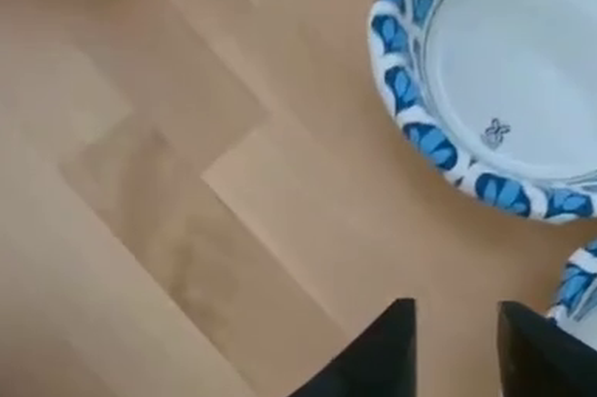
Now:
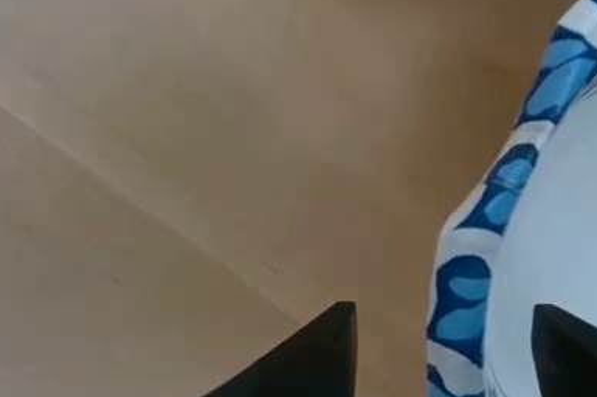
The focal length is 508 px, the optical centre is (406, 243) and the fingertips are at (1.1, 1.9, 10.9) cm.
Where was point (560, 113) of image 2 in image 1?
[570, 302]
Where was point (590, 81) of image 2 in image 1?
[586, 288]
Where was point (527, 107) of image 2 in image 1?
[554, 299]
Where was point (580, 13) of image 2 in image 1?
[578, 255]
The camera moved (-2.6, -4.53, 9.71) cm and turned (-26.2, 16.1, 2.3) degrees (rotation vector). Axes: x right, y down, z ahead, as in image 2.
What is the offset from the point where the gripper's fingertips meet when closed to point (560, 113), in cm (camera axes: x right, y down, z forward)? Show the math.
Same point in image 1: (570, 302)
Lens distortion: small
Without the rotation = (570, 302) rotated by (26.2, -16.1, -2.3) degrees = (422, 60)
Shift in x = 422 - 560 = -138 px
Pixels from centre = 422 - 406 = 16 px
Depth = (focal length · move right - pixels from centre · move ahead) / shift = (508 · (-2.6) - 16 · 9.71) / (-138) = (-1320.8 - 155.36) / (-138) = -1476.16 / (-138) = 10.7 cm
Right of the camera = (x - centre x) · depth / focal length = (560 - 406) · 10.7 / 508 = 3.2 cm
Down from the camera = (y - centre y) · depth / focal length = (113 - 243) · 10.7 / 508 = -2.7 cm
From the fingertips = (right, down, depth) - fingertips = (3.2, -2.7, 10.7) - (1.1, 1.9, 10.9) = (2.1, -4.6, -0.2) cm
Is that point where the fingertips would close? no
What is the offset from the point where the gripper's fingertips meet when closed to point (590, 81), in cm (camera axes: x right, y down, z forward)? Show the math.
Same point in image 1: (586, 288)
Lens distortion: small
Without the rotation = (586, 288) rotated by (26.2, -16.1, -2.3) degrees = (438, 45)
Shift in x = 438 - 590 = -152 px
Pixels from centre = 438 - 406 = 32 px
Depth = (focal length · move right - pixels from centre · move ahead) / shift = (508 · (-2.6) - 32 · 9.71) / (-152) = (-1320.8 - 310.72) / (-152) = -1631.52 / (-152) = 10.7 cm
Right of the camera = (x - centre x) · depth / focal length = (590 - 406) · 10.7 / 508 = 3.9 cm
Down from the camera = (y - centre y) · depth / focal length = (81 - 243) · 10.7 / 508 = -3.4 cm
From the fingertips = (right, down, depth) - fingertips = (3.9, -3.4, 10.7) - (1.1, 1.9, 10.9) = (2.8, -5.3, -0.2) cm
Is that point where the fingertips would close? no
